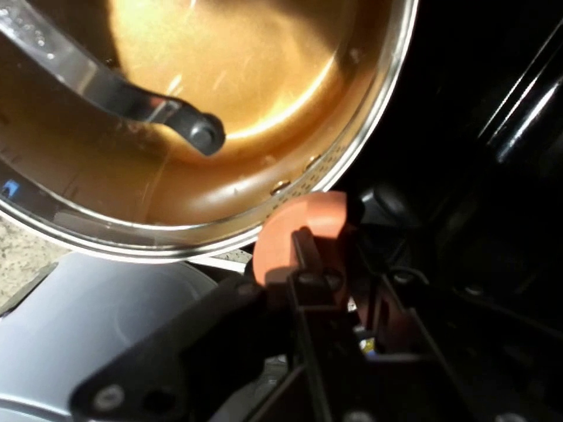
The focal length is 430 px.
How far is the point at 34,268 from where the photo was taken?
0.468 metres

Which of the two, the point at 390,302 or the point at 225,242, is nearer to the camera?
the point at 390,302

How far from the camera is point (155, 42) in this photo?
0.875 ft

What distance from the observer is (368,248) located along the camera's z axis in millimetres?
151

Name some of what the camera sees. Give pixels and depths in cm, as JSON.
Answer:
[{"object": "orange handle cover", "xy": [277, 240], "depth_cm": 16.4}]

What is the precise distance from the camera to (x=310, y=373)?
8.3 centimetres

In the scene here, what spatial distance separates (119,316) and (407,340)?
0.906 ft

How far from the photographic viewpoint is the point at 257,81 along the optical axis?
281 mm

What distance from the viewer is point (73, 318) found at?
1.026ft

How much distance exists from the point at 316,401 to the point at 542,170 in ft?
0.869

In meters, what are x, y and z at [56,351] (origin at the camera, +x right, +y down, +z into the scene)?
(-0.152, 0.095, 0.281)

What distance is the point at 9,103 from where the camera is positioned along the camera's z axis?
211mm

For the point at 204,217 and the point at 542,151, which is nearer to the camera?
the point at 204,217

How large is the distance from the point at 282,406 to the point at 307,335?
17 mm

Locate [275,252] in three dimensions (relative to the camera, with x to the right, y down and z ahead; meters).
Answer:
(-0.003, 0.016, 0.164)

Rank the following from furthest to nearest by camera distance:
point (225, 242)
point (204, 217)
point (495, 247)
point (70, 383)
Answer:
point (495, 247) → point (70, 383) → point (204, 217) → point (225, 242)

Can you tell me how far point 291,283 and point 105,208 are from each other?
137 millimetres

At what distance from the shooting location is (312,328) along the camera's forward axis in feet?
0.319
